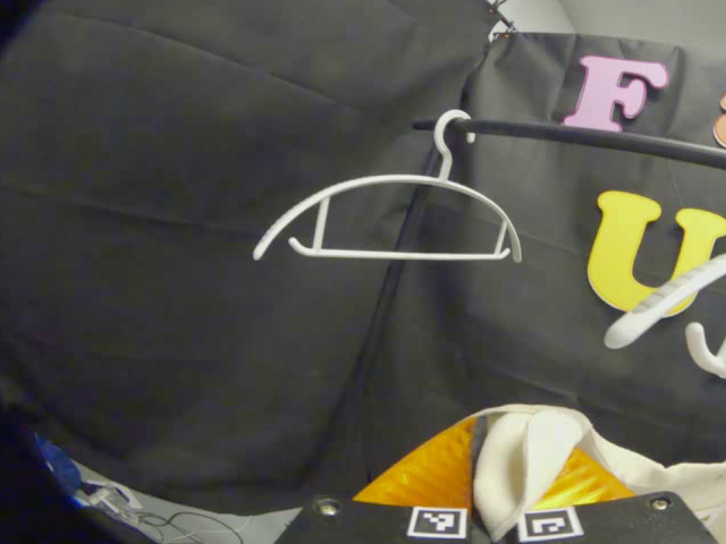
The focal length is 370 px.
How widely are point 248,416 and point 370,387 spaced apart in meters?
0.407

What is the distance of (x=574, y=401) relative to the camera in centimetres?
69.1

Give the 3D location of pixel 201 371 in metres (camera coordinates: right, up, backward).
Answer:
(-0.454, -0.296, -0.876)

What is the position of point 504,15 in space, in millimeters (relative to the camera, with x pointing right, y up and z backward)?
(507, 1295, -1137)

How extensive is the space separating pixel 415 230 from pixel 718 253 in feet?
2.832

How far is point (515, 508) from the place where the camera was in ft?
0.253

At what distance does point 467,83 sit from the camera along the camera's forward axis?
1074 mm

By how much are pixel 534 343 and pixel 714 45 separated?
2567 millimetres

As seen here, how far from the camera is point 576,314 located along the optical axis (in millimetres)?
735

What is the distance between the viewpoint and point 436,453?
119 millimetres

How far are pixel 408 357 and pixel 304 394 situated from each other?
0.366 meters

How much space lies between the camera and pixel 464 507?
0.273 ft

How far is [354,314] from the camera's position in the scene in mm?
1104

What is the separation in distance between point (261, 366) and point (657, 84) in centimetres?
147.2

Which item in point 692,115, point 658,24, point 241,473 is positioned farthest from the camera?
point 658,24

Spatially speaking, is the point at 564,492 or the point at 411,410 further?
the point at 411,410

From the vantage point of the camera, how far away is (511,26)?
1047mm

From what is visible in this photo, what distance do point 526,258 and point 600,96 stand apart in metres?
0.617

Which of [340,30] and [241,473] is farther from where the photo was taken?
[241,473]

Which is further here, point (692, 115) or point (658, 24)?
point (658, 24)

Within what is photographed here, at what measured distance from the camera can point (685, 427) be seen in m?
0.496

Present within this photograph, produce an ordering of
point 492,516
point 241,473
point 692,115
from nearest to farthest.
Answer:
point 492,516, point 692,115, point 241,473

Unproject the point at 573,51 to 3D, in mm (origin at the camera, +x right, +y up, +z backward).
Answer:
(631, 845, -841)
